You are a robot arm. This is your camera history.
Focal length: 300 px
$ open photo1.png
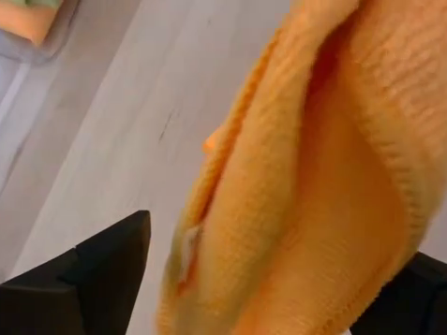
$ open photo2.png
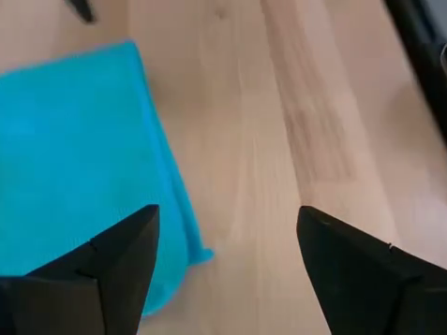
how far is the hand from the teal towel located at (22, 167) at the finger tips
12.0 cm.
